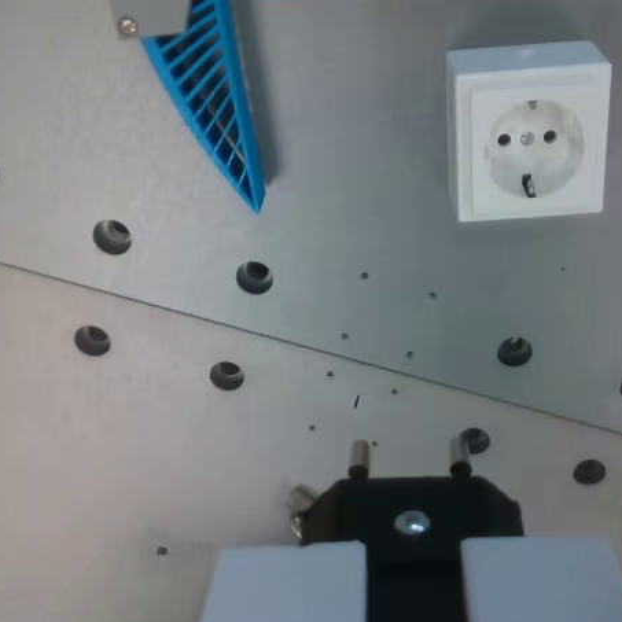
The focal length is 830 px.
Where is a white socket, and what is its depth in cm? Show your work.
Location: (529, 106)
Endpoints: (526, 45), (535, 215)
Size in the image = √((535 − 526)² + (215 − 45)²) = 170 px
Physical size ≈ 7.2 cm
Depth = focal length × physical size / size in the image = 830 × 7.2 / 170 = 35.2 cm
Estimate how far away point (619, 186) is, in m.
0.395
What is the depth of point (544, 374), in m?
0.445
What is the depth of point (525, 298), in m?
0.423
